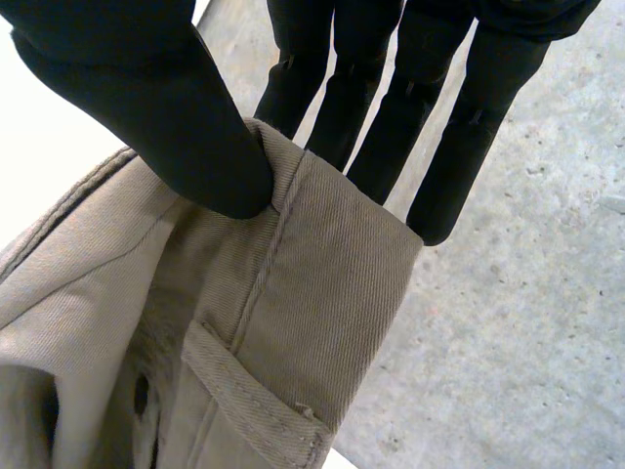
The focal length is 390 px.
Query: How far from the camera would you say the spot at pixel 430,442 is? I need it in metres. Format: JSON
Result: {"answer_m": 0.611}
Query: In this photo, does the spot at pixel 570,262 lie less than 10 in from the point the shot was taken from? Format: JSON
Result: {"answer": false}
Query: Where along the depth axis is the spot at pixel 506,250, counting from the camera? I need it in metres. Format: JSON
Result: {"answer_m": 0.597}
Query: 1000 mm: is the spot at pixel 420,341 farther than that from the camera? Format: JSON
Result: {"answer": false}
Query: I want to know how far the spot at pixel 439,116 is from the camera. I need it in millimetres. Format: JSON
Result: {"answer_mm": 654}
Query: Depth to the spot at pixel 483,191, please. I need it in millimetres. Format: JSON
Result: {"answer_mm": 617}
